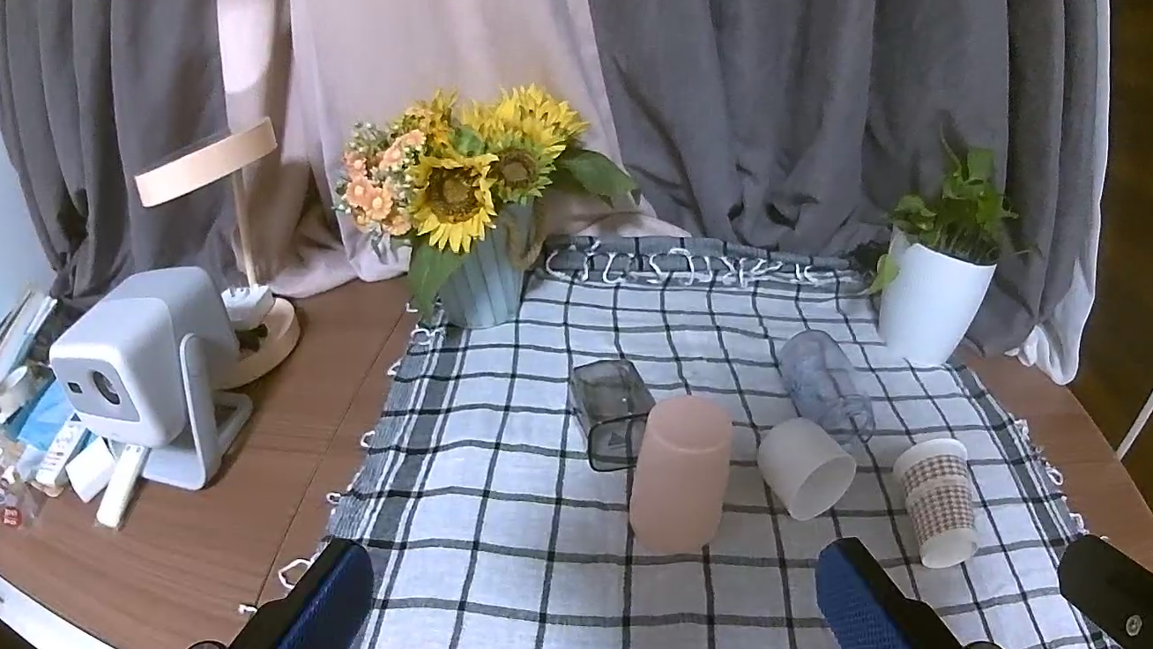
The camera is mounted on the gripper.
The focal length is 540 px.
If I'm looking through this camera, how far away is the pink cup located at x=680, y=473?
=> 35.1 centimetres
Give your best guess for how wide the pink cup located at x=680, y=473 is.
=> 6.4 centimetres
